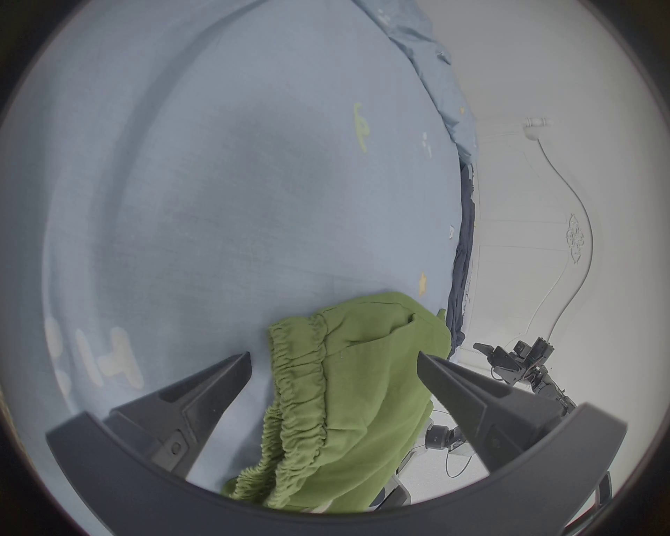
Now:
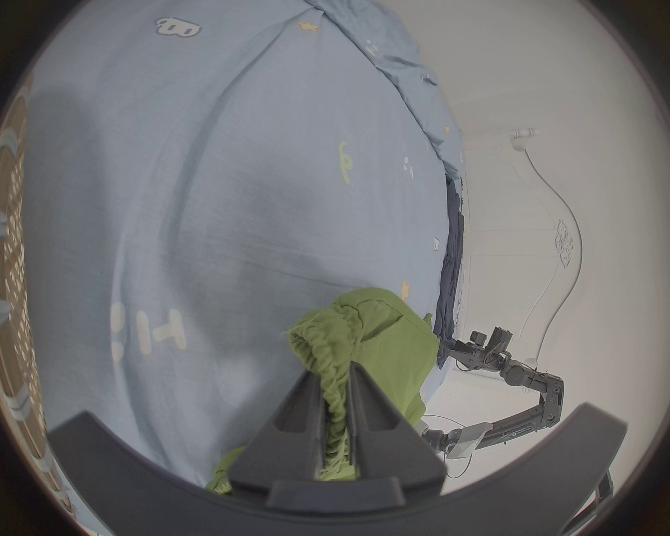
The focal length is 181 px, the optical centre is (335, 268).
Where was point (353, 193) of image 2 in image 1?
[371, 164]
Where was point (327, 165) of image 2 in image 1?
[340, 125]
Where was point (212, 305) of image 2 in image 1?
[174, 317]
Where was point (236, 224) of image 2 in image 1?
[207, 192]
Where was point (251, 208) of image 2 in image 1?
[231, 169]
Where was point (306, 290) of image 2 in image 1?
[312, 288]
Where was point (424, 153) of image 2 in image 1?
[439, 133]
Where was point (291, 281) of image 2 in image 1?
[291, 277]
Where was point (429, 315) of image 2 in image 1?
[442, 311]
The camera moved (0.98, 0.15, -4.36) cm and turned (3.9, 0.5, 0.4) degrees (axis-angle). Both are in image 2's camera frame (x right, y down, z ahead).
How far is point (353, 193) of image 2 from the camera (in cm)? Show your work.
Match in image 1: (371, 164)
Lens distortion: too large to triangulate
Estimated depth ≈ 19.8 cm
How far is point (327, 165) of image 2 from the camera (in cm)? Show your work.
Match in image 1: (340, 125)
Lens distortion: too large to triangulate
Estimated depth ≈ 16.8 cm
